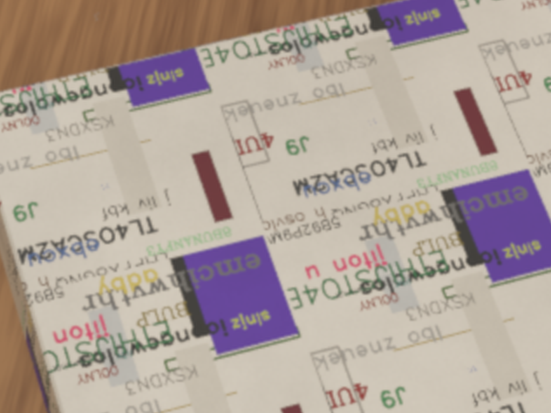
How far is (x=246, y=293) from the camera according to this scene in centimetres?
51.3

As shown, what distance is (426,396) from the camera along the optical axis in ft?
1.657

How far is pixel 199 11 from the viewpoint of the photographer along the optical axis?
0.586m

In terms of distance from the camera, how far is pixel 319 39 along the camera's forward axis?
550 millimetres

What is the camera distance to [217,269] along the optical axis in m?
0.515

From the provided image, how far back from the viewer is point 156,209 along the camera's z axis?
521mm

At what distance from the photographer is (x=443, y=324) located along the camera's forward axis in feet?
1.688
